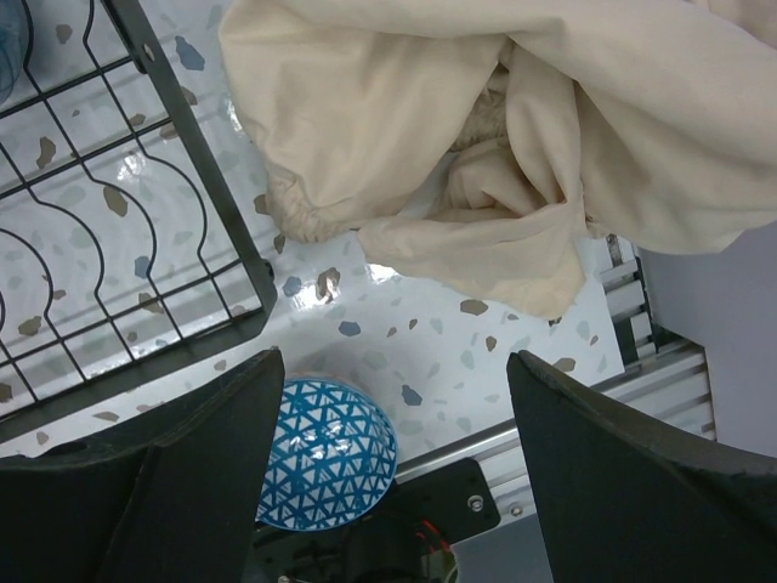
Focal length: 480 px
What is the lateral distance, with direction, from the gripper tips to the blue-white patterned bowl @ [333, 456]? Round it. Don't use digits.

left five centimetres

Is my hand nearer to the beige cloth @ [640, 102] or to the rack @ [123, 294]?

the beige cloth

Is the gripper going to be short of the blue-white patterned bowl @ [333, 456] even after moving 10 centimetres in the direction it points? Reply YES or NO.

NO

